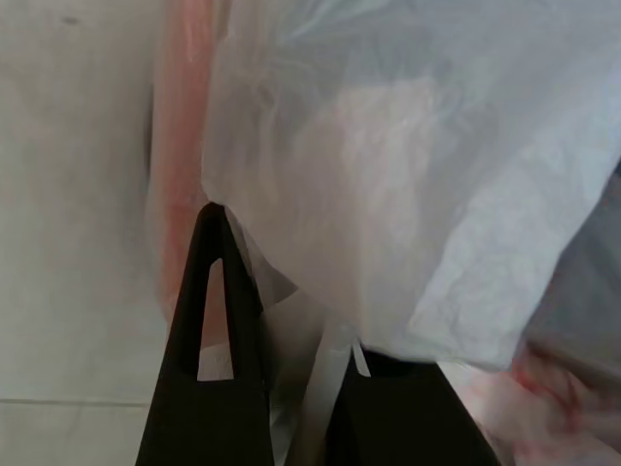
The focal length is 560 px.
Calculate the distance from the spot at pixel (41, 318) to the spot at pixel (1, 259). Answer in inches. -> The segment joining the spot at pixel (41, 318) and the spot at pixel (1, 259) has a length of 1.9 inches.
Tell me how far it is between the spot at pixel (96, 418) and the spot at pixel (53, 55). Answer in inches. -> In the real scene, the spot at pixel (96, 418) and the spot at pixel (53, 55) are separated by 9.7 inches, point to point.
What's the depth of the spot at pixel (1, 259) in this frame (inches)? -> The spot at pixel (1, 259) has a depth from the camera of 13.0 inches.
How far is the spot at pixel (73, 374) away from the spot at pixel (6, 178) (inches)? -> Measured point to point, the spot at pixel (73, 374) and the spot at pixel (6, 178) are 5.5 inches apart.
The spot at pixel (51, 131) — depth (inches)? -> The picture puts the spot at pixel (51, 131) at a depth of 12.9 inches.
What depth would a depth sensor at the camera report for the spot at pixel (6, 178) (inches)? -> The spot at pixel (6, 178) appears at a camera distance of 12.7 inches.
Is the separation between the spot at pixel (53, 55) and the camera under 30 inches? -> yes
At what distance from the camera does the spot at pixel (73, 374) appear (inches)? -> The distance from the camera to the spot at pixel (73, 374) is 14.3 inches.
